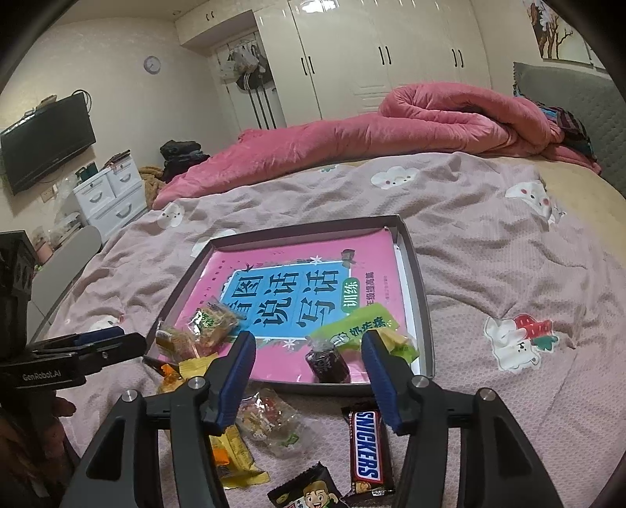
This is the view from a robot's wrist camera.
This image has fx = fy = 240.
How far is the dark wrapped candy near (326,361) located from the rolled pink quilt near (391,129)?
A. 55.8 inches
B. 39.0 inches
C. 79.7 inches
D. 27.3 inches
D
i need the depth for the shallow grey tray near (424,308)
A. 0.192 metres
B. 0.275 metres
A
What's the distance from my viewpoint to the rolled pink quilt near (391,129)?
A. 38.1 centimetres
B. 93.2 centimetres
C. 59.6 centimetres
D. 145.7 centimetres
C
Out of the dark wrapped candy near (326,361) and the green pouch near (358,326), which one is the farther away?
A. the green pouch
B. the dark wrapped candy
A
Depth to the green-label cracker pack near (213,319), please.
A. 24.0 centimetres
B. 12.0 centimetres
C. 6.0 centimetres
A
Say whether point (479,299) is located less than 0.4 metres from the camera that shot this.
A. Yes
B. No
A
